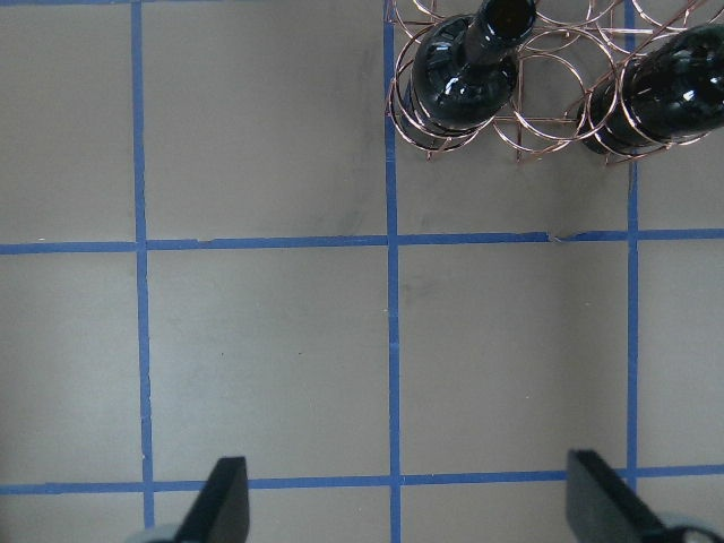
Which has more distance from the camera: point (529, 140) or point (695, 110)?
point (529, 140)
How far away from the viewer does point (226, 256) sit (millimeters)? No need to be exact. Leave out the unit.
510
distance camera point (626, 158)
In millimeters, please. No need to be exact. Leave out the unit.
510
does point (140, 65) sit further than 700 millimeters away from the lens
Answer yes or no.
no
Tell me if point (567, 302) is nearer to the camera than 1200 millimeters. Answer yes or no.
yes
What's the depth of point (199, 428) in this frame (millimeters)? No need to be exact. Leave out the unit.
516
How much is the distance from point (567, 302) to point (199, 428) (millimeters)? No need to be exact. Leave out the unit.
384
How much is the distance from point (695, 110) to point (529, 140) (millimeters)? No need to be exact. Leave out the unit.
171
